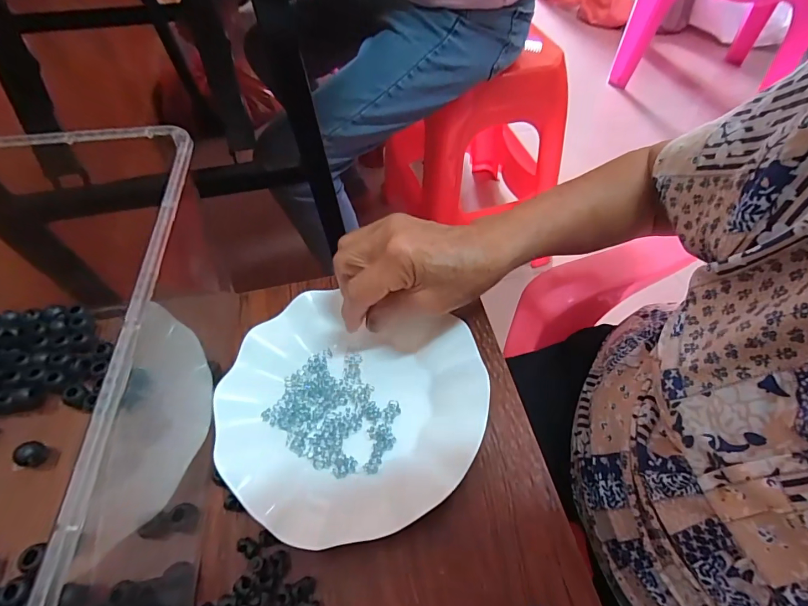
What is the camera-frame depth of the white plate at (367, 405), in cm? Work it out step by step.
Opposite edges: (213, 415), (488, 415)
Actual span across the view ≈ 19.5 cm
Span in pixels = 488 − 213 = 275 px
Focal length ≈ 410 px
Depth = focal length × actual span ÷ span in pixels = 410 × 19.5 ÷ 275 = 29.1 cm
